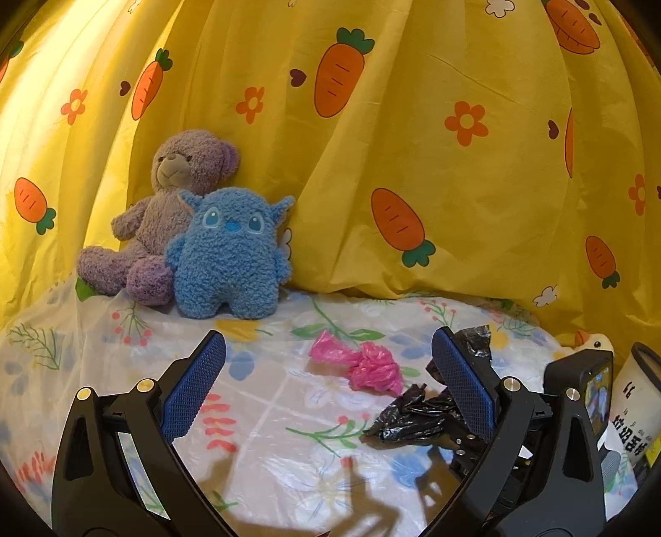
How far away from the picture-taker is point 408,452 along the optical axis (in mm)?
202

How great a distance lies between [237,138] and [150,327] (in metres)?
0.399

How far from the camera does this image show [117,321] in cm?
25.0

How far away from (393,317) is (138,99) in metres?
0.665

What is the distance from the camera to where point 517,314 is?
17.73 inches

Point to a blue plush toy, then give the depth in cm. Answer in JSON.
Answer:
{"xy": [229, 254], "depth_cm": 33.7}

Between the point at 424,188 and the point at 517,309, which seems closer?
the point at 424,188

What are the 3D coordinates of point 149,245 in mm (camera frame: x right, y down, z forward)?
(-352, -42, 407)

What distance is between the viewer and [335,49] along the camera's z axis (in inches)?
11.92

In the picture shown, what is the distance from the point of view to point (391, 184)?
418 mm

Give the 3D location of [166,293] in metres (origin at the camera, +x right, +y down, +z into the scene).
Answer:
(-0.239, 0.037, 0.318)

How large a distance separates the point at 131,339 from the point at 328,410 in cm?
25.8

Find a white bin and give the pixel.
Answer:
(643, 396)

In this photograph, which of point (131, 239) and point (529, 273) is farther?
point (131, 239)

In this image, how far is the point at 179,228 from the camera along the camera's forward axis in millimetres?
408

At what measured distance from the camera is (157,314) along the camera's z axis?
1.022ft

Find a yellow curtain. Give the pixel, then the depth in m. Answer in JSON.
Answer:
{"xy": [416, 162], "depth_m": 0.401}

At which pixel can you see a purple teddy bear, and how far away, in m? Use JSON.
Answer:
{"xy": [164, 213], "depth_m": 0.401}

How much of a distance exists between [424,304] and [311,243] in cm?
23.1

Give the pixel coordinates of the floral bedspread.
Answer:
(101, 351)

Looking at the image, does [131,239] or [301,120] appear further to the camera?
[131,239]

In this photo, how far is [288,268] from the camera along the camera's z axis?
40.2cm
